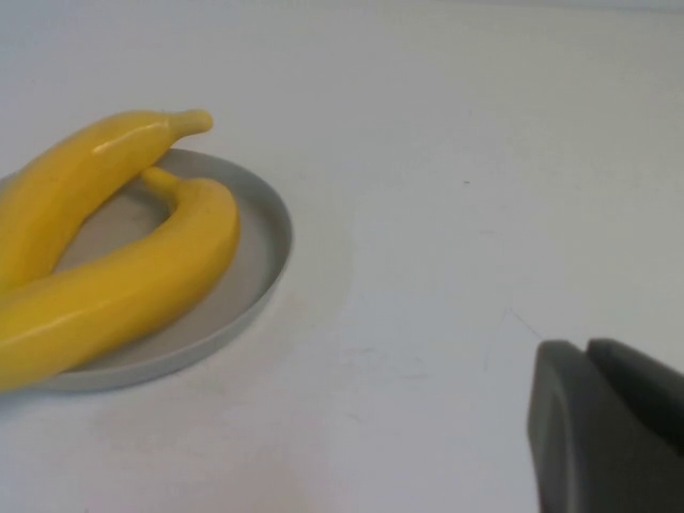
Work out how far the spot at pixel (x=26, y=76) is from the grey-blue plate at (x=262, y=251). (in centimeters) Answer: Around 31.9 centimeters.
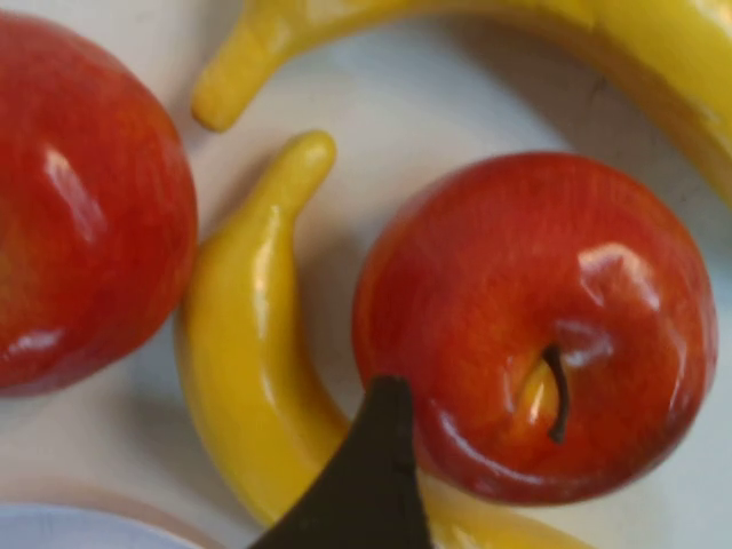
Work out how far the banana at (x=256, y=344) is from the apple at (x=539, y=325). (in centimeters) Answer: Around 7.2 centimeters.
